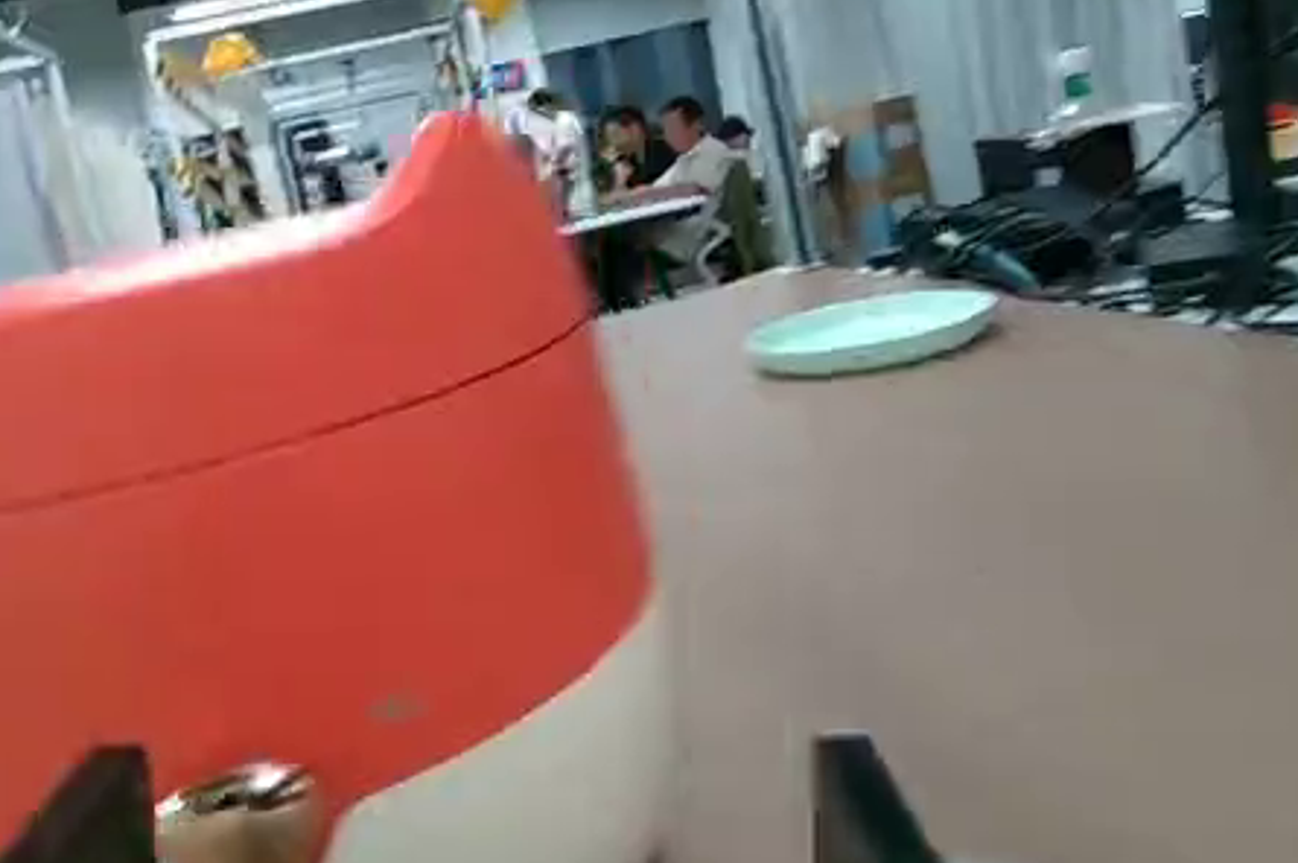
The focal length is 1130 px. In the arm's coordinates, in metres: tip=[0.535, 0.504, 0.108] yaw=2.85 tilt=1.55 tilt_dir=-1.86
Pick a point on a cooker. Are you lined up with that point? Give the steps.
Cooker: pixel (246, 610)
Spot straight below the gripper: below the image
Error right in the image ≈ -0.039 m
Error up in the image ≈ 0.030 m
Image right, in the arm's axes = (cos(yaw), sin(yaw)) = (cos(2.85), sin(2.85)) = (-0.958, 0.287)
Image up, in the arm's axes = (-sin(yaw), cos(yaw)) = (-0.287, -0.958)
Move = error right × image right + error up × image up = -0.039 × (-0.958, 0.287) + 0.030 × (-0.287, -0.958) = (0.029, -0.040) m
Goal = tip + move = (0.535, 0.504) + (0.029, -0.040) = (0.564, 0.464) m
Length of the move = √(0.029² + (-0.040)²) = 0.049 m
Lined up (within 0.02 m)? 0.049 ≥ 0.02, so no
